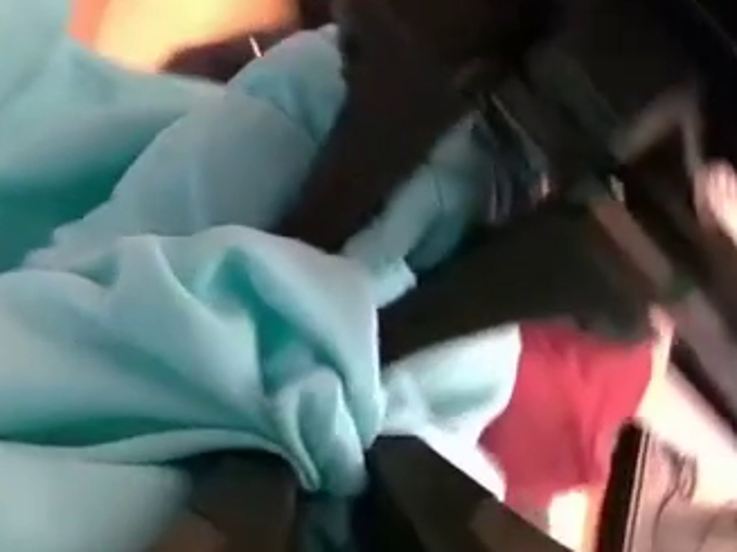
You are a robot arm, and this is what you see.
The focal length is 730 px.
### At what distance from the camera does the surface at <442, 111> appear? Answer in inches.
approximately 5.2in

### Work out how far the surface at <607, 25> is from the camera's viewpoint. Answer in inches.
approximately 5.2in

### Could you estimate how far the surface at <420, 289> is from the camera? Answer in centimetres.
approximately 14.4cm

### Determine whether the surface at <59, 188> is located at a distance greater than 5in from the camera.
yep

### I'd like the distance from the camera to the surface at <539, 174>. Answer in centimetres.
approximately 14.9cm

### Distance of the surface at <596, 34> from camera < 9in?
yep

